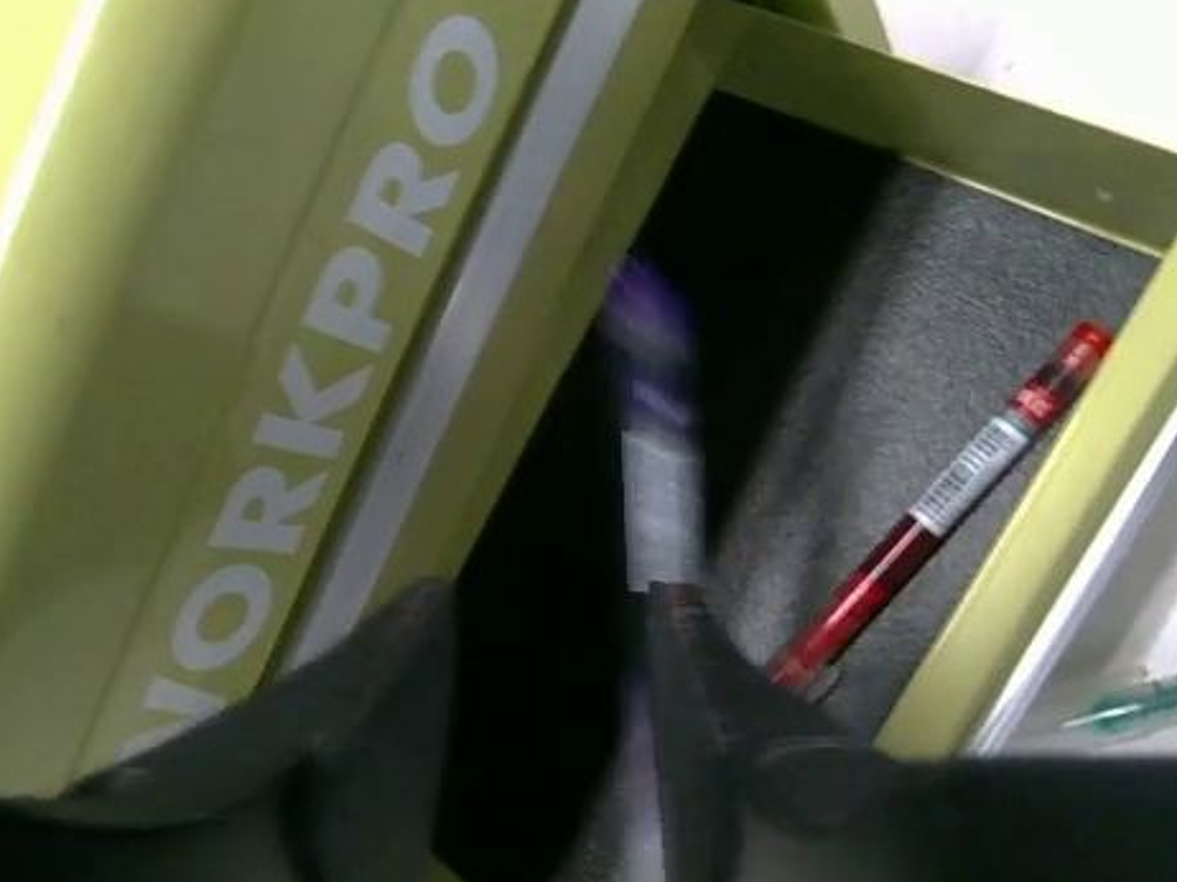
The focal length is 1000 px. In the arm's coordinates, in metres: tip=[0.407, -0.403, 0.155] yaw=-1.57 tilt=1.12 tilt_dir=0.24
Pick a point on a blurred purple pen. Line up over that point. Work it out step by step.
Blurred purple pen: at (656, 444)
Going straight down, the gripper lands at: (775, 634)
Offset right in the picture ≈ -0.031 m
Offset up in the picture ≈ 0.052 m
Picture right, in the arm's axes = (cos(yaw), sin(yaw)) = (cos(-1.57), sin(-1.57)) = (0.001, -1.000)
Picture up, in the arm's axes = (-sin(yaw), cos(yaw)) = (1.000, 0.001)
Move = offset right × picture right + offset up × picture up = -0.031 × (0.001, -1.000) + 0.052 × (1.000, 0.001) = (0.052, 0.031) m
New position = tip + move = (0.407, -0.403) + (0.052, 0.031) = (0.459, -0.372) m
Distance to move = √(0.052² + 0.031²) = 0.061 m
Lined up before the move (within 0.02 m)? 0.061 ≥ 0.02, so no
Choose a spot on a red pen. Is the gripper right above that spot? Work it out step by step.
Red pen: at (936, 511)
Going straight down, the gripper lands at: (775, 634)
Offset right in the picture ≈ 0.043 m
Offset up in the picture ≈ 0.028 m
Picture right, in the arm's axes = (cos(yaw), sin(yaw)) = (cos(-1.57), sin(-1.57)) = (0.001, -1.000)
Picture up, in the arm's axes = (-sin(yaw), cos(yaw)) = (1.000, 0.001)
Move = offset right × picture right + offset up × picture up = 0.043 × (0.001, -1.000) + 0.028 × (1.000, 0.001) = (0.028, -0.043) m
New position = tip + move = (0.407, -0.403) + (0.028, -0.043) = (0.435, -0.446) m
Distance to move = √(0.028² + (-0.043)²) = 0.051 m
Lined up (within 0.02 m)? 0.051 ≥ 0.02, so no
